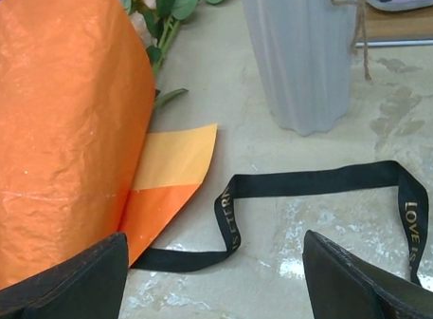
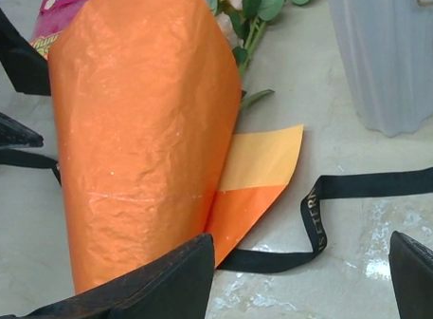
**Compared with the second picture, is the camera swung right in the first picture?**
yes

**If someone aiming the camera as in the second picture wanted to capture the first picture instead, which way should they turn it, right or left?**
right

